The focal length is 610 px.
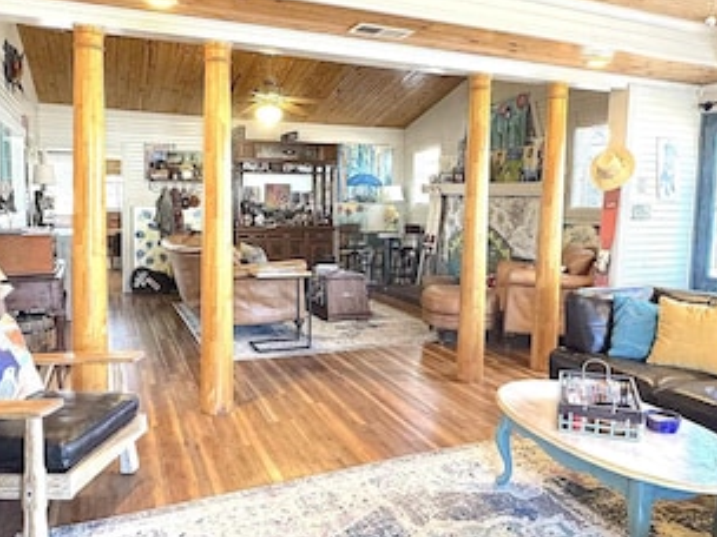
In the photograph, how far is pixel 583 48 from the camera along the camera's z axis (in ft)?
13.3

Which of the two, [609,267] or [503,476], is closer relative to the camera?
[503,476]

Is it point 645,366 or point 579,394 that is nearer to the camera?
point 579,394

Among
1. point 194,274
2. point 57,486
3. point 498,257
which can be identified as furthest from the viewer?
point 498,257

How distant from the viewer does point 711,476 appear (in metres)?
2.19

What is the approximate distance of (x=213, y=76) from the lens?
12.4 ft

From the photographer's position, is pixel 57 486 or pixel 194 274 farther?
pixel 194 274

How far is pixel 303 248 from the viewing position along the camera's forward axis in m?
9.47

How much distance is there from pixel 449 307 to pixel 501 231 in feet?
8.96

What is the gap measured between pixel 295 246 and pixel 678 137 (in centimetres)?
561

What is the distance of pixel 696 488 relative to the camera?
213cm

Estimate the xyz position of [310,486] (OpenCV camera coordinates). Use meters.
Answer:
(-0.23, 1.06, 3.03)

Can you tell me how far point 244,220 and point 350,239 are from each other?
5.79ft

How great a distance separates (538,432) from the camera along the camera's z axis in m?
2.60

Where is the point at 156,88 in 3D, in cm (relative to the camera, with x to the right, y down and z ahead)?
(-267, -241, 806)

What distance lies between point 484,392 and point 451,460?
135 centimetres

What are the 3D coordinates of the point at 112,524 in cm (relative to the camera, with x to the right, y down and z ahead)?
(-106, 110, 269)

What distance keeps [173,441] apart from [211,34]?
2420mm

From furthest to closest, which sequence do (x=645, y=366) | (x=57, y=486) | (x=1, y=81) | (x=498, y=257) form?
1. (x=498, y=257)
2. (x=1, y=81)
3. (x=645, y=366)
4. (x=57, y=486)

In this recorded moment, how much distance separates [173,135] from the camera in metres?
8.97

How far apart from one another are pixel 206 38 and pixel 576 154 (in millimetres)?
4958

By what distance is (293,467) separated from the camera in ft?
10.7

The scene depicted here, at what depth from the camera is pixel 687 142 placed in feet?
17.6
